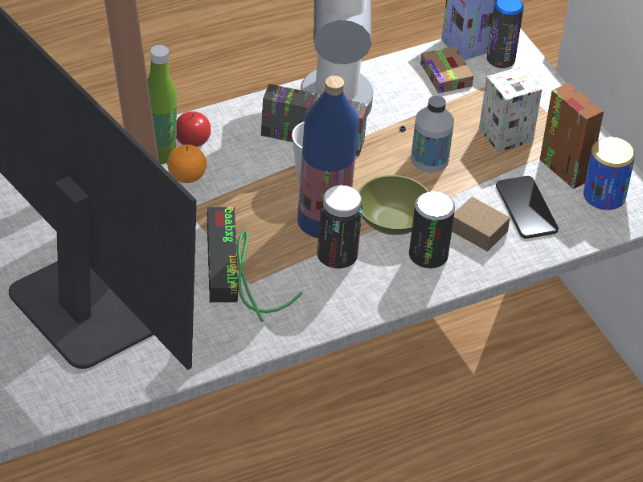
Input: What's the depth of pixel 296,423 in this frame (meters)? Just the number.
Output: 4.34
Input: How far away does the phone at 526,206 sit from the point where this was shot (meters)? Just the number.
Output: 3.87
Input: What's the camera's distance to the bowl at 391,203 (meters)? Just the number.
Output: 3.85
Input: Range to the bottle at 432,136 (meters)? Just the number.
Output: 3.86
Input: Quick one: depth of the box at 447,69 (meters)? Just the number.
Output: 4.08
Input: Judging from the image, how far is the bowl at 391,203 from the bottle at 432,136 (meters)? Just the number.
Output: 0.14
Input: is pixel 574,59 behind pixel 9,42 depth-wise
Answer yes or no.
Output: Yes
